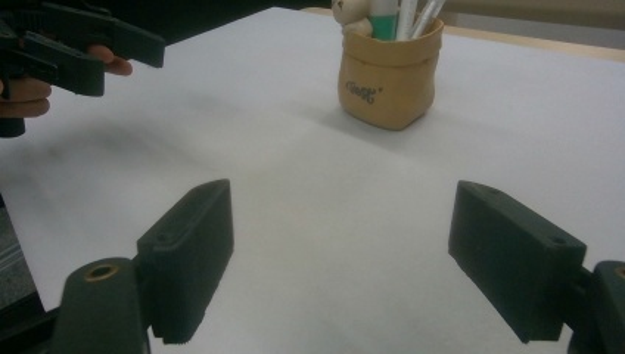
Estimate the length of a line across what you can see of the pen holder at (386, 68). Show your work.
True size: about 7.6 cm
Opposite edges: (341, 65), (434, 77)
Size in pixels = sqrt((434 - 341)^2 + (77 - 65)^2) = 94 px
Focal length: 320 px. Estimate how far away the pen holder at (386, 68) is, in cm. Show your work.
Depth = focal length * true size / size in pixels = 320 * 7.6 / 94 = 25.9 cm
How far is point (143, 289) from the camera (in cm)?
6.4
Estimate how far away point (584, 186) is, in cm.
21.1
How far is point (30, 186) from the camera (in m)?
0.27
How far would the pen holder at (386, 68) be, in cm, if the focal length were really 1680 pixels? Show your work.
Depth = focal length * true size / size in pixels = 1680 * 7.6 / 94 = 135.8 cm
